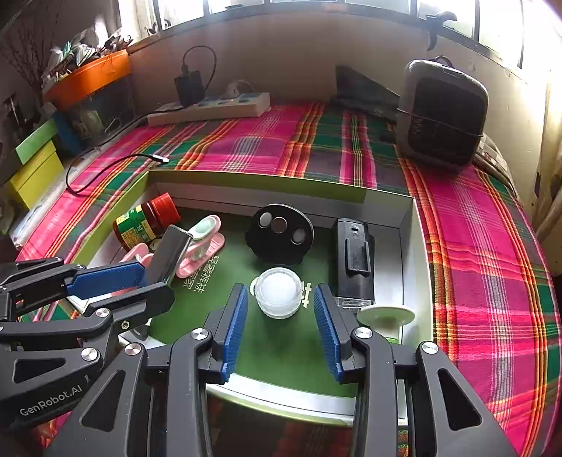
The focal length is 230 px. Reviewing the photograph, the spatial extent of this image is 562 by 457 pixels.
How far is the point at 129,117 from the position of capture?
469 millimetres

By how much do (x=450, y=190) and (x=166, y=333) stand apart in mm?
310

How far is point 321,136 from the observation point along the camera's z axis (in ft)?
0.947

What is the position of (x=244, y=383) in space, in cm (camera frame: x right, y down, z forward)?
(-2.0, 8.6, 10.4)

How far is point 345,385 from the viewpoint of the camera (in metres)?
0.100

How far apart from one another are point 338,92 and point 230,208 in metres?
0.348

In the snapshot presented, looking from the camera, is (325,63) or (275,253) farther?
(325,63)

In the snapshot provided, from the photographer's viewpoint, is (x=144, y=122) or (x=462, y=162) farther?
(x=144, y=122)

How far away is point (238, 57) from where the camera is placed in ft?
1.199

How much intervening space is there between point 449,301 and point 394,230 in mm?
74

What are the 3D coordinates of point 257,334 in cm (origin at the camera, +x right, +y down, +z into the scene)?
(-1.4, 6.3, 12.5)

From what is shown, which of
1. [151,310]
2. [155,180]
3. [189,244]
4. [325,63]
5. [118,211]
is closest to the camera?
[151,310]

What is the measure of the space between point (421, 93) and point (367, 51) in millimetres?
207

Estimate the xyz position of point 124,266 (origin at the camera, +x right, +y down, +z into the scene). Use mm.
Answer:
(-104, 25, 122)

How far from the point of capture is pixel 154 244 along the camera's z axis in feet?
0.557

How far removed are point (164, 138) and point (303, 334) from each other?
1.233ft

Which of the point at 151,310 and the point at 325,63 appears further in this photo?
the point at 325,63

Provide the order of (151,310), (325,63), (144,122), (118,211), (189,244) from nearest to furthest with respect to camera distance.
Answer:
(151,310) < (189,244) < (118,211) < (325,63) < (144,122)

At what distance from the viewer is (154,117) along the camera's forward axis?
1.243ft

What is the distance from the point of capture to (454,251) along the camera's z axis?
155mm

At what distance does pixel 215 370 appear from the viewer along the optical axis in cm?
6.3

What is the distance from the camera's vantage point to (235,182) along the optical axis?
17.8 centimetres

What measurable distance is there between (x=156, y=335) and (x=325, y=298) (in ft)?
0.367
